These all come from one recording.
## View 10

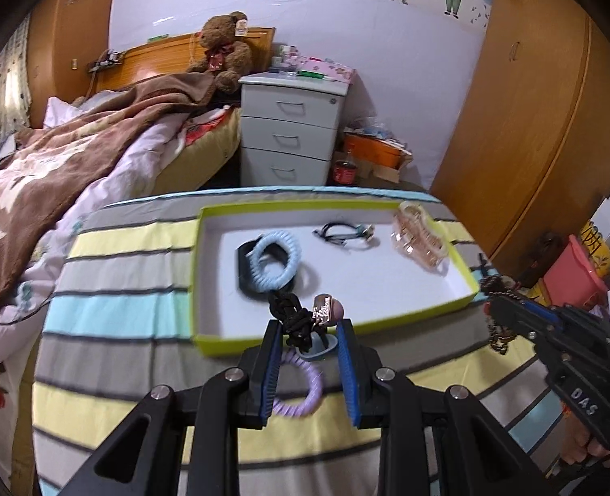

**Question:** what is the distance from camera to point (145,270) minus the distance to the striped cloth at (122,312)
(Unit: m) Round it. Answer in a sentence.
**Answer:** Point (145,270) is more remote from the camera than the striped cloth at (122,312) by 0.04 m.

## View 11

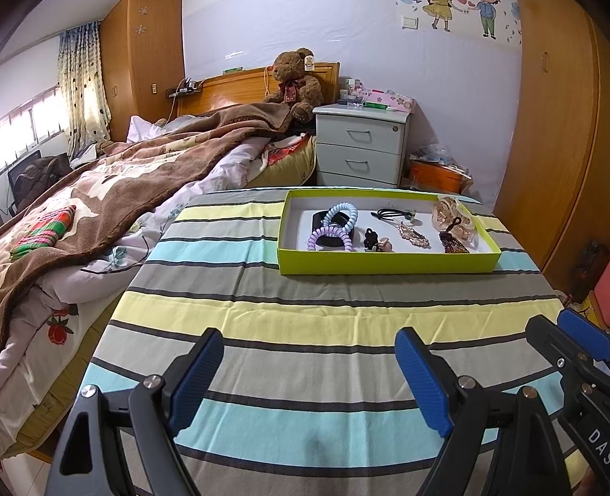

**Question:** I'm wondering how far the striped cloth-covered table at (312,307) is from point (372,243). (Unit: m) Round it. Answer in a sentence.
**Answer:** A string stretched from point (372,243) to the striped cloth-covered table at (312,307) would measure 0.11 m.

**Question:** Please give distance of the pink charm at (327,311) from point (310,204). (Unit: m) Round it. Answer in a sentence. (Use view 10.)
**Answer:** Taking depth into account, the pink charm at (327,311) and point (310,204) are 0.18 m apart.

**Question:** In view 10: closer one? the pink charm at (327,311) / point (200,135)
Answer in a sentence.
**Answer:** Of the pink charm at (327,311) and point (200,135), the shallower in depth is the pink charm at (327,311).

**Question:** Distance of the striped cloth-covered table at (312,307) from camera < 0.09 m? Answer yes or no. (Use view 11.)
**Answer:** no

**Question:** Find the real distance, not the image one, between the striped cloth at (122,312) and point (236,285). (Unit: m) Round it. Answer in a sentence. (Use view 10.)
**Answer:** The striped cloth at (122,312) and point (236,285) are 0.12 m apart.

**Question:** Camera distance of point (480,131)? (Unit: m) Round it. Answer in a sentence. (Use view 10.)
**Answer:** Point (480,131) has a depth from the camera of 0.79 m.

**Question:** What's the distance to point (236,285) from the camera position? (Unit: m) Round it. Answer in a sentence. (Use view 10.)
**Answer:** The z-distance from the camera to point (236,285) is 0.22 m.

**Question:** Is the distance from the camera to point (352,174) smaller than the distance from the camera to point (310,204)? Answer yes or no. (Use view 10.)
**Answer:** no

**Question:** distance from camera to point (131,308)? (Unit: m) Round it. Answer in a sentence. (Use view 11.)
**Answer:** The depth of point (131,308) is 0.23 m.

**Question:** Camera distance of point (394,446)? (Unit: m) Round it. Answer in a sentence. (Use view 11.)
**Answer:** The camera is separated from point (394,446) by 0.13 m.

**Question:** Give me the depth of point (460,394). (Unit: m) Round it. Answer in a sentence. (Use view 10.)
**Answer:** The distance from the camera to point (460,394) is 0.06 m.

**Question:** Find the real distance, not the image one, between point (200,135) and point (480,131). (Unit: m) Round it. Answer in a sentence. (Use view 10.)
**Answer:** Point (200,135) and point (480,131) sit about 1.13 m from each other.

